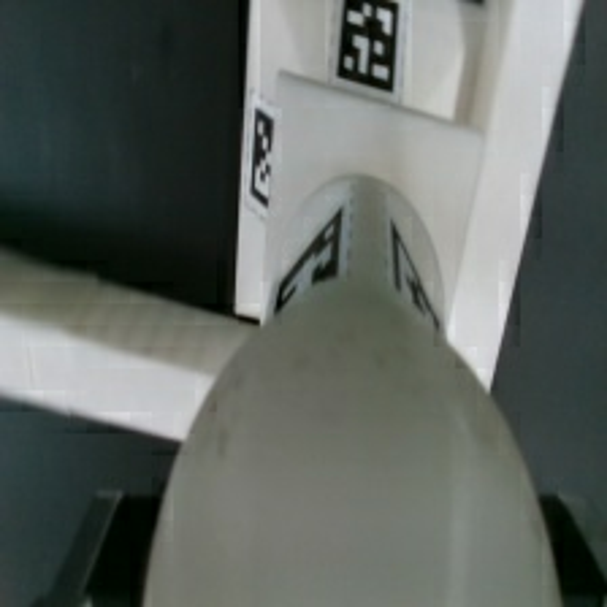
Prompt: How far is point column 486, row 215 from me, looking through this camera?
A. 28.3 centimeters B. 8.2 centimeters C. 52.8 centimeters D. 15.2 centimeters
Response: D

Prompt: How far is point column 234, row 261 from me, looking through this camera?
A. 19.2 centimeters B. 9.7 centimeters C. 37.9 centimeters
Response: A

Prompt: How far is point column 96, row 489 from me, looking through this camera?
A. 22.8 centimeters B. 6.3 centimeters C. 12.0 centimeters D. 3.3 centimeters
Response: A

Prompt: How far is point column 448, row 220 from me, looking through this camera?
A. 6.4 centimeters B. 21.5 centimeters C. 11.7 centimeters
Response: C

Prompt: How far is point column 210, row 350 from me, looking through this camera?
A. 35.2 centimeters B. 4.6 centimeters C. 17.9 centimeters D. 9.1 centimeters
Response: C

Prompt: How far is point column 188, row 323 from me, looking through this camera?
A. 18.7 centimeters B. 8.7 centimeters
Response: A

